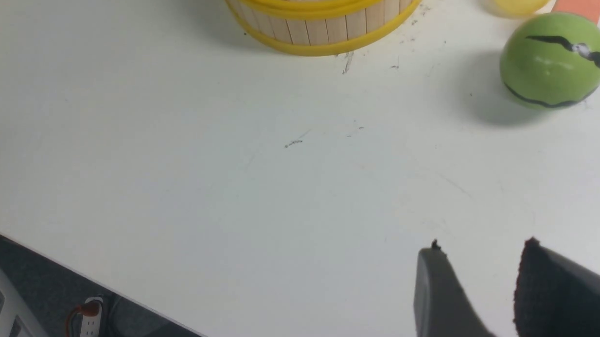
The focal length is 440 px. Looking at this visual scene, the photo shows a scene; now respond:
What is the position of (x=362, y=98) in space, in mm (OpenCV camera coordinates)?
(59, -66, 415)

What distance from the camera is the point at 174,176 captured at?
0.421 metres

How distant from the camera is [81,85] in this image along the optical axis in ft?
1.596

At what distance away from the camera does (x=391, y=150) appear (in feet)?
1.278

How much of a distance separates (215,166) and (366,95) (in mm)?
157

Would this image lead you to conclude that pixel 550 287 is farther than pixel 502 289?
No

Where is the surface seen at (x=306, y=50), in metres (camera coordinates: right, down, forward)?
(0.006, -0.116, 0.436)

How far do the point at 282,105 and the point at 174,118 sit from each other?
11.1 cm

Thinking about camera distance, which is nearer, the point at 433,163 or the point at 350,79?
the point at 433,163

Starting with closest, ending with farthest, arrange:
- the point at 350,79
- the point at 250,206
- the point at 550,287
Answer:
the point at 550,287, the point at 250,206, the point at 350,79

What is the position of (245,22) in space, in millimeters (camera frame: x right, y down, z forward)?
(-54, -147, 448)

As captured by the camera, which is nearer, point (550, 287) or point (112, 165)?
point (550, 287)

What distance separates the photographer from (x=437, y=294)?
0.293 feet

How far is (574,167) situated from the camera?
13.96 inches

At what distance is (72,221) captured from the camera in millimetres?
424

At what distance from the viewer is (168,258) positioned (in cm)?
39.1

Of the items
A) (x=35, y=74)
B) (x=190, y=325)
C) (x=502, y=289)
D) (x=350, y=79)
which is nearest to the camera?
(x=502, y=289)

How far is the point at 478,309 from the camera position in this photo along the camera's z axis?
328 mm

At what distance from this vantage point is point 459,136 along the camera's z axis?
383mm

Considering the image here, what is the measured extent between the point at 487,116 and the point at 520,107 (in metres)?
0.028

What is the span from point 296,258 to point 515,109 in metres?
0.229

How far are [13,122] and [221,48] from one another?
9.46 inches

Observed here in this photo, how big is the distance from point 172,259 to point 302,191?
0.423 feet
